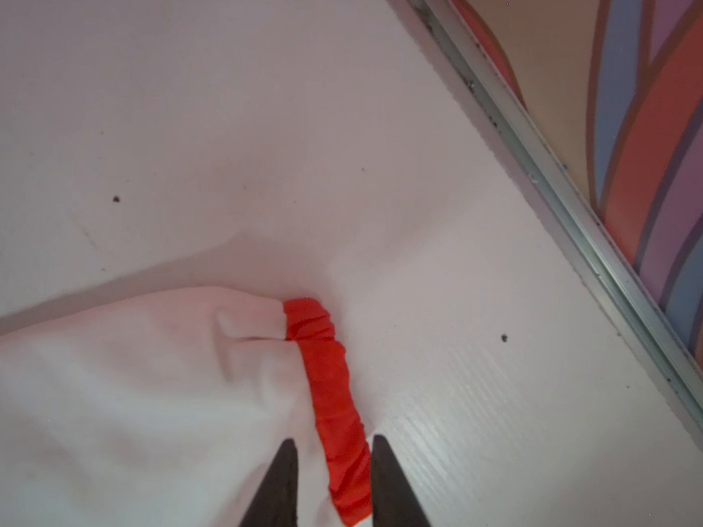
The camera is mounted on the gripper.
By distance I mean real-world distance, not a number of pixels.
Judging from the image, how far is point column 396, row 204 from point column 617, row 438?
approximately 15.4 cm
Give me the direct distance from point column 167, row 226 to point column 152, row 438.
approximately 7.8 cm
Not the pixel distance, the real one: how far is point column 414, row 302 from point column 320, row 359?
approximately 5.0 cm
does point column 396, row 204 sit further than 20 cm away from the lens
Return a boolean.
false
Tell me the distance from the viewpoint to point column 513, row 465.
approximately 16.0 cm
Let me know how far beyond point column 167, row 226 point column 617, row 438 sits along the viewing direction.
approximately 3.0 cm
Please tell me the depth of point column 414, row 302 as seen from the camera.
approximately 15.3 cm
